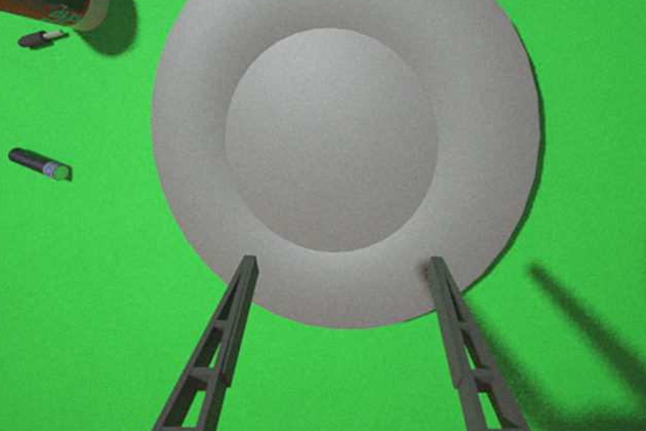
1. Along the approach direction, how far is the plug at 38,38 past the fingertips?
21.3 cm.
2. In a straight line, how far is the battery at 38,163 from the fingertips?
31.9 cm.
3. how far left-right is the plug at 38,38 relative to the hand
24.3 cm to the left.
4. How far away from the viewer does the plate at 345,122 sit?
24.5 cm.
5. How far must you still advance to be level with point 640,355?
3.2 cm.
